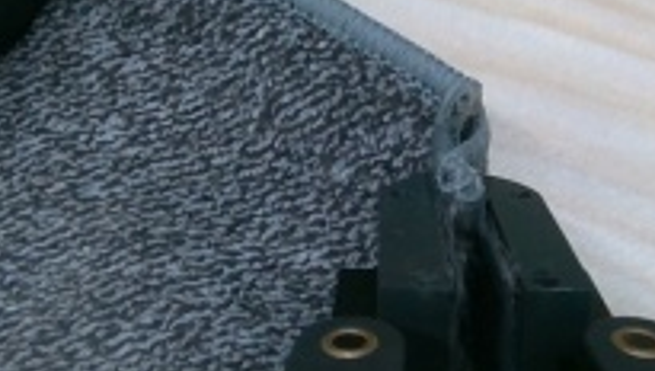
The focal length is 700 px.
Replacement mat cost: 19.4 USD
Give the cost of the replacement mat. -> 19.4 USD
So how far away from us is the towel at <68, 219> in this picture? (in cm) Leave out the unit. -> 11.0
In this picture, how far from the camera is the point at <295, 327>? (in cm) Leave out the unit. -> 9.8
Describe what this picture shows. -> A close-up of a speckled grey and black fabric-like material with a grey edging, its corner held by a dark gripper above a pale, streaked surface.
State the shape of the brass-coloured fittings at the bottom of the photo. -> Round rings
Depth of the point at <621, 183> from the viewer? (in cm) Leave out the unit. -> 12.3
